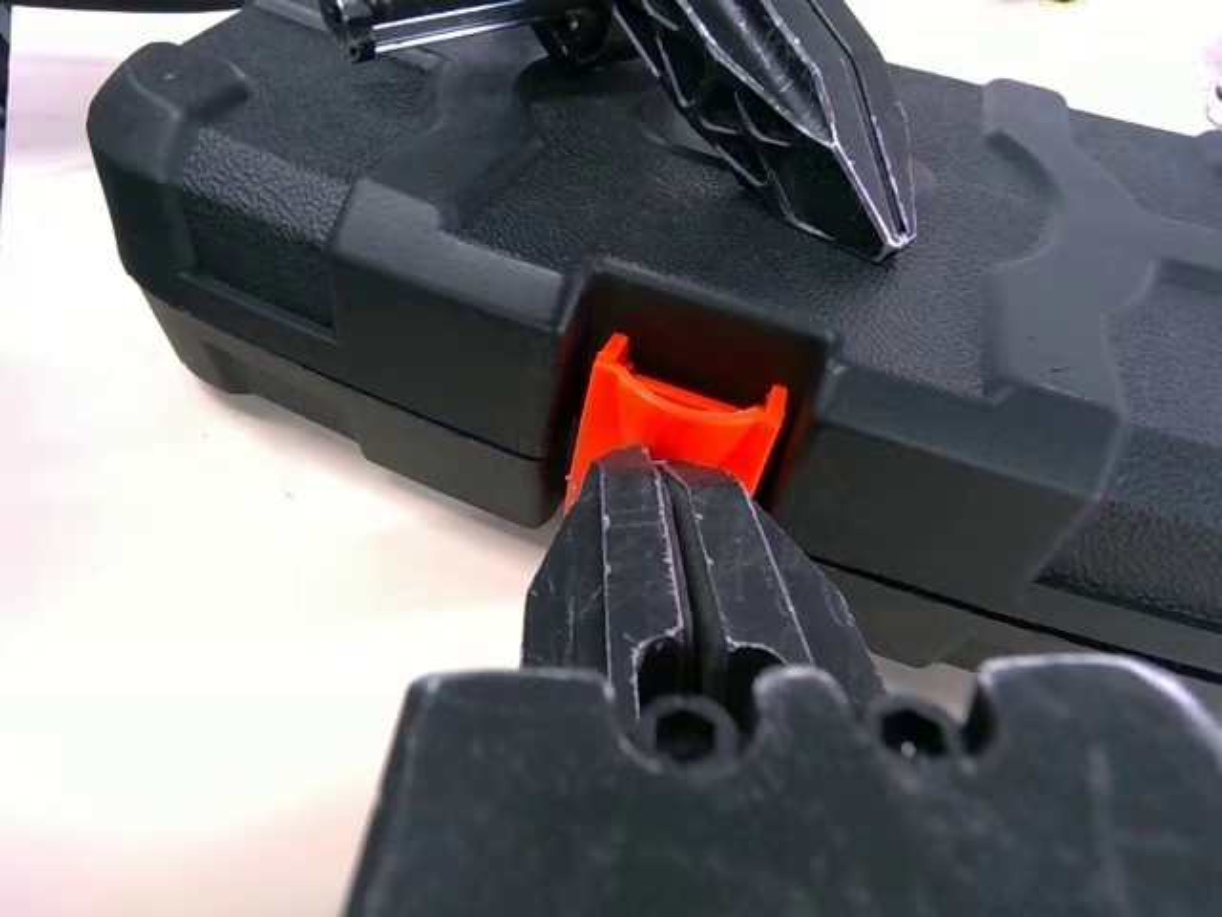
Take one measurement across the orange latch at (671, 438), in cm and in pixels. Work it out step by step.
Physical span ~ 2.7 cm
Edge pixels: (581, 416), (765, 462)
Apparent span = sqrt((765 - 581)**2 + (462 - 416)**2) = 190 px
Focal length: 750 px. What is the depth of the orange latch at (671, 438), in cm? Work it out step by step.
Depth = focal length * physical span / apparent span = 750 * 2.7 / 190 = 10.7 cm
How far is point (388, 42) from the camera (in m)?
0.13
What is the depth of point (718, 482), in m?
0.09
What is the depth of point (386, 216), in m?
0.11
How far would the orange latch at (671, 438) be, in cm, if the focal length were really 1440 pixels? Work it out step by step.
Depth = focal length * physical span / apparent span = 1440 * 2.7 / 190 = 20.5 cm
